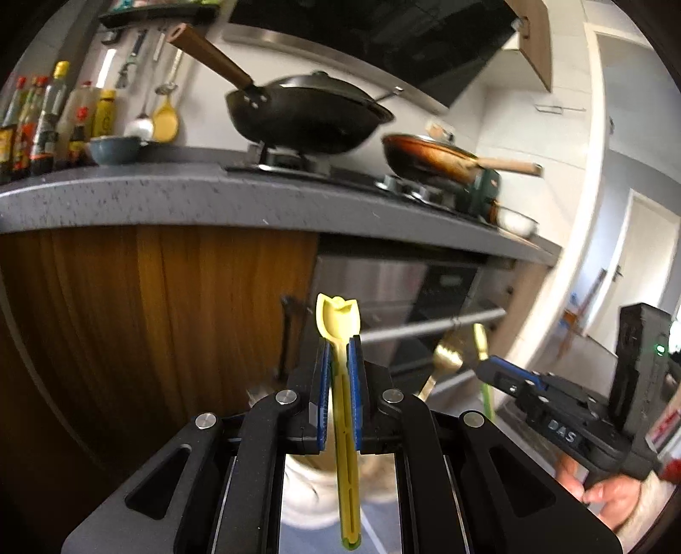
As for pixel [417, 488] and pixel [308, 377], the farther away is pixel [308, 377].
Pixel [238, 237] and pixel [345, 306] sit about 182 millimetres from each other.
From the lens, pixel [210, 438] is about 57 millimetres away.
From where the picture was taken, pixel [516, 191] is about 941 millimetres away.
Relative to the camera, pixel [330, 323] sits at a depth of 131 millimetres.
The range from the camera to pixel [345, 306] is 137 millimetres.
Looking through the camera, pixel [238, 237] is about 266 millimetres away.
